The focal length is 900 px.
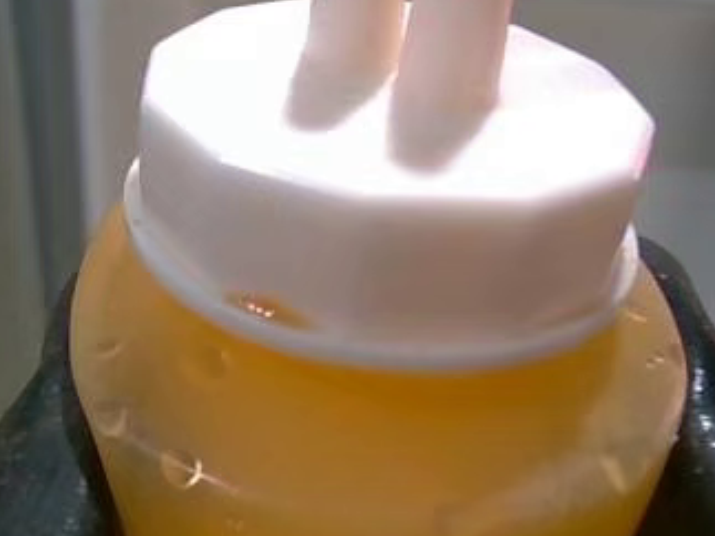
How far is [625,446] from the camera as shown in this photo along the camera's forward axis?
6.3cm

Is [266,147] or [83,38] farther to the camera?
[83,38]

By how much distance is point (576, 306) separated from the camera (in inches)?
2.50

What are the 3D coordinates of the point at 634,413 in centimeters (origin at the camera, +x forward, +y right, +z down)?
(6.5, 2.0, 1.0)

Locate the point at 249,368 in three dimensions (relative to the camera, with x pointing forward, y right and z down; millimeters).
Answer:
(59, -7, 7)

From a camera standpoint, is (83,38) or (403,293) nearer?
(403,293)

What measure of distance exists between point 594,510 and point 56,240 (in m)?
0.408

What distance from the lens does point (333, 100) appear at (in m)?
0.062

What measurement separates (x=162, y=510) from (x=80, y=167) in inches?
15.02

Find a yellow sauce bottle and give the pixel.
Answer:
(372, 492)

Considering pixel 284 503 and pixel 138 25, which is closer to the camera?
pixel 284 503

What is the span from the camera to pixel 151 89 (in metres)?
0.062

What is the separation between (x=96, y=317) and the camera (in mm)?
64

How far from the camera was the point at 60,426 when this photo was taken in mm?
61

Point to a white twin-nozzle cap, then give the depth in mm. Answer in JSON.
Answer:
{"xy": [386, 184], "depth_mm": 55}

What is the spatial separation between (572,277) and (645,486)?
16 millimetres

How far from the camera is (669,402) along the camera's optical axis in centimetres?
6.6

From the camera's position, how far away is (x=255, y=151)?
57 mm
